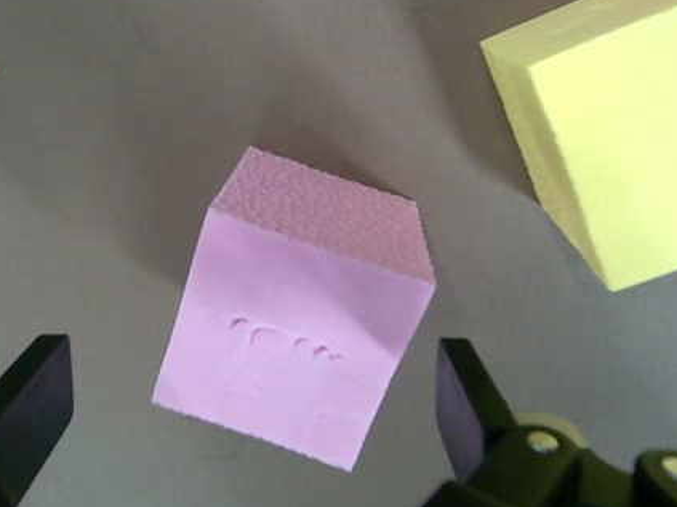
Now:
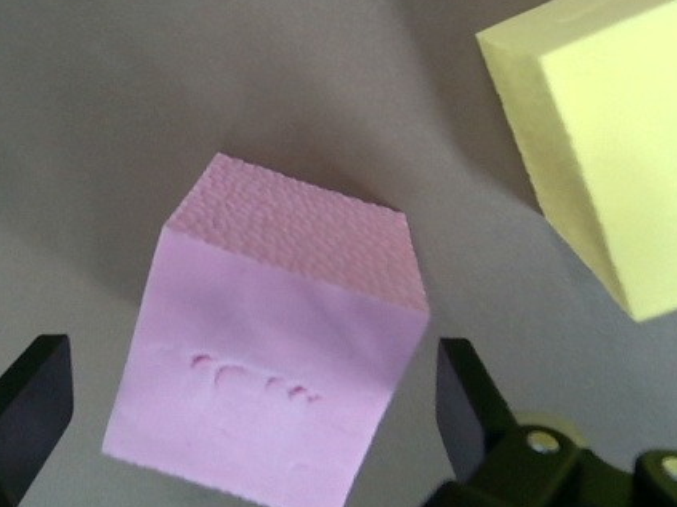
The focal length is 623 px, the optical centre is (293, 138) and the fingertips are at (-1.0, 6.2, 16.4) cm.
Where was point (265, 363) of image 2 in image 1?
[294, 326]
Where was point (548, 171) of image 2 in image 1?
[541, 164]
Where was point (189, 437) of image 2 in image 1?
[228, 389]
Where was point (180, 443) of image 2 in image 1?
[219, 395]
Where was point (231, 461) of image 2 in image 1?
[263, 411]
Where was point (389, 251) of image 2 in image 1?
[401, 233]
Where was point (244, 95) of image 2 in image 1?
[273, 95]
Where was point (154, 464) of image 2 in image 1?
[197, 413]
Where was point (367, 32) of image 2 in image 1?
[383, 40]
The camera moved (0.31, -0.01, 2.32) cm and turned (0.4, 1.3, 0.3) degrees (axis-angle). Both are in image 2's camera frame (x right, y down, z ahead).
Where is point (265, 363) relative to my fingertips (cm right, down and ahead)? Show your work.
Match in image 1: (294, 326)
Lens distortion: small
Without the rotation = (294, 326) rotated by (-0.4, -1.3, -0.3) degrees = (281, 331)
Disparity in y = 331 - 363 = -32 px
Pixels from centre = 331 - 138 = 193 px
Depth = (focal length · move down - pixels from centre · move ahead) / disparity = (623 · (-0.01) - 193 · 2.32) / (-32) = (-6.23 - 447.76) / (-32) = -453.99 / (-32) = 14.2 cm
Right of the camera = (x - centre x) · depth / focal length = (265 - 293) · 14.2 / 623 = -0.6 cm
Down from the camera = (y - centre y) · depth / focal length = (363 - 138) · 14.2 / 623 = 5.1 cm
Offset = (right, down, depth) - fingertips = (-0.6, 5.1, 14.2) - (-1.0, 6.2, 16.4) = (0.4, -1.1, -2.2) cm
If I closed now, would that point be between the fingertips? maybe
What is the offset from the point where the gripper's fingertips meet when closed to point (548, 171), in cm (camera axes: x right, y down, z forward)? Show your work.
Match in image 1: (541, 164)
Lens distortion: small
Without the rotation = (541, 164) rotated by (-0.4, -1.3, -0.3) degrees = (525, 167)
Disparity in x = 525 - 548 = -23 px
Pixels from centre = 525 - 293 = 232 px
Depth = (focal length · move right - pixels from centre · move ahead) / disparity = (623 · 0.31 - 232 · 2.32) / (-23) = (193.13 - 538.24) / (-23) = -345.11 / (-23) = 15.0 cm
Right of the camera = (x - centre x) · depth / focal length = (548 - 293) · 15.0 / 623 = 6.1 cm
Down from the camera = (y - centre y) · depth / focal length = (171 - 138) · 15.0 / 623 = 0.8 cm
Offset = (right, down, depth) - fingertips = (6.1, 0.8, 15.0) - (-1.0, 6.2, 16.4) = (7.1, -5.4, -1.4) cm
If I closed now, would that point be between the fingertips? no
